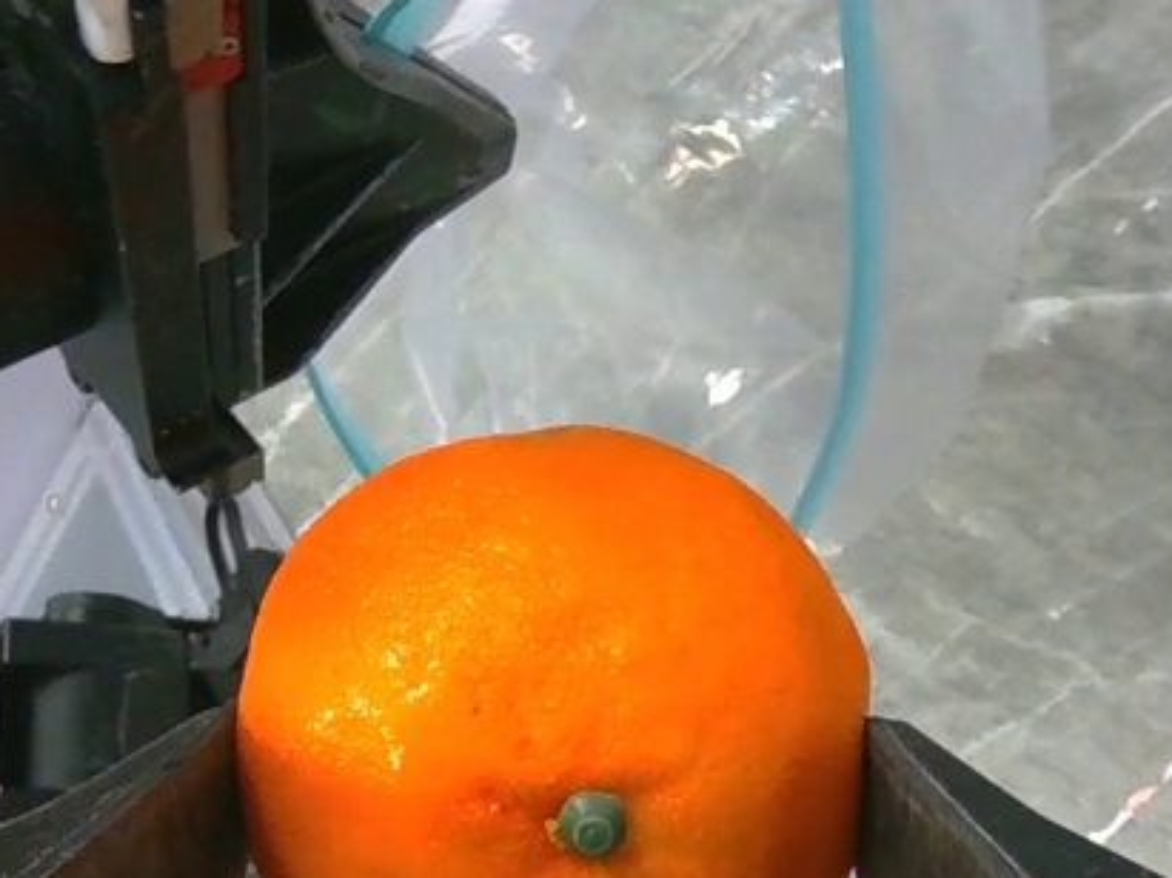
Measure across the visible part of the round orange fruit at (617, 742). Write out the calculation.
True size ≈ 6.6 cm
Opposite edges: (240, 742), (862, 742)
Apparent size = 862 − 240 = 622 px
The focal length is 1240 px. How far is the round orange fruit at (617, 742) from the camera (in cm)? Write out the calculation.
Distance = focal length × true size ÷ apparent size = 1240 × 6.6 ÷ 622 = 13.2 cm
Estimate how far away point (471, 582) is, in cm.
12.3
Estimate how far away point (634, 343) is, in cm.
44.5
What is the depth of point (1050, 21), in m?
0.359
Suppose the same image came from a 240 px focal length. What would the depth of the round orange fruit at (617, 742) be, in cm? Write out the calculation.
Distance = focal length × true size ÷ apparent size = 240 × 6.6 ÷ 622 = 2.5 cm
